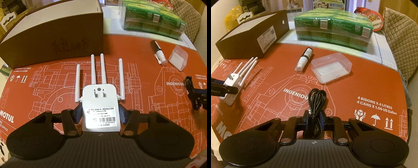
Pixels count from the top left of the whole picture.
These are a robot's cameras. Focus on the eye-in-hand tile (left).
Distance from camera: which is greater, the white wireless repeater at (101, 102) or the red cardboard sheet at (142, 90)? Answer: red cardboard sheet
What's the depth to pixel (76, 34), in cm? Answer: 18.1
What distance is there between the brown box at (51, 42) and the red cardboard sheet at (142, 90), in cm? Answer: 23.1
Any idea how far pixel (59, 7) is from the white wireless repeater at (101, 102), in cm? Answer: 41.0
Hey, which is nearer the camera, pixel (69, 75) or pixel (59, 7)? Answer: pixel (69, 75)
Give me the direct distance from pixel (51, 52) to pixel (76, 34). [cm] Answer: 8.7
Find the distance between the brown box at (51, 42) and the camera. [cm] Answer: 19.0
